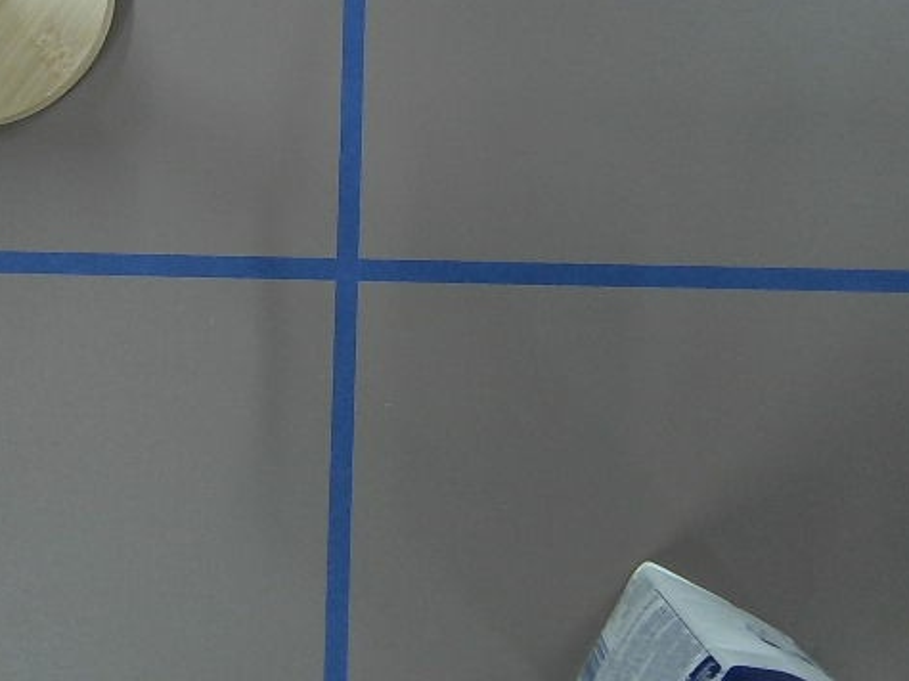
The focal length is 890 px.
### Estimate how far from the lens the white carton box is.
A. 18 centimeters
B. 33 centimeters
B

